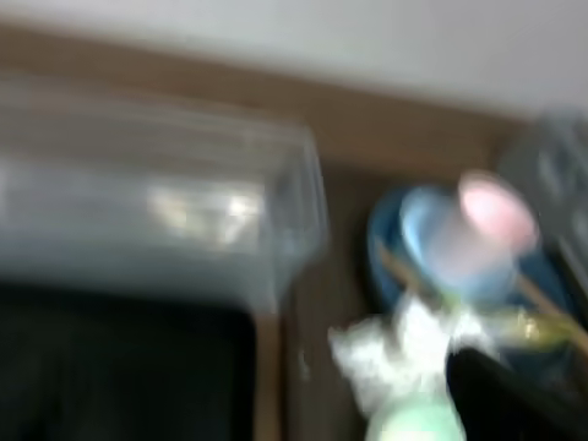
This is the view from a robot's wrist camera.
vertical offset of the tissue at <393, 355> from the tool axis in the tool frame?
17.4 centimetres down

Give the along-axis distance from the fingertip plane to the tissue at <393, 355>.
17.8 centimetres

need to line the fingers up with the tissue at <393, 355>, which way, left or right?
right

